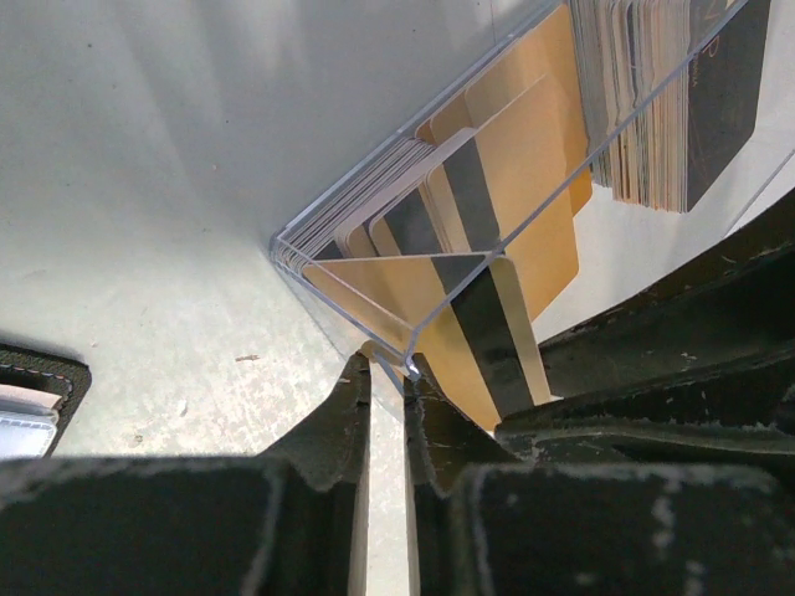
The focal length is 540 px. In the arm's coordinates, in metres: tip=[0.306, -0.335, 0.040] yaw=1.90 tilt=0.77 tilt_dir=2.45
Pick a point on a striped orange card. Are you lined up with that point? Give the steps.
Striped orange card: pixel (481, 329)
Where the gripper would land if it went straight down: (322, 317)
Error right in the image: about 0.006 m
Error up in the image: about 0.021 m, ignoring height (the point only appears below the landing spot because of the viewpoint)
Image right, in the arm's axes = (cos(yaw), sin(yaw)) = (cos(1.90), sin(1.90)) = (-0.323, 0.946)
Image up, in the arm's axes = (-sin(yaw), cos(yaw)) = (-0.946, -0.323)
Move = error right * image right + error up * image up = 0.006 * (-0.323, 0.946) + 0.021 * (-0.946, -0.323) = (-0.022, -0.001) m
Target = tip + move = (0.306, -0.335) + (-0.022, -0.001) = (0.284, -0.336) m
Length of the move = sqrt((-0.022)^2 + (-0.001)^2) = 0.022 m
Lined up (within 0.02 m)? 0.022 >= 0.02, so no
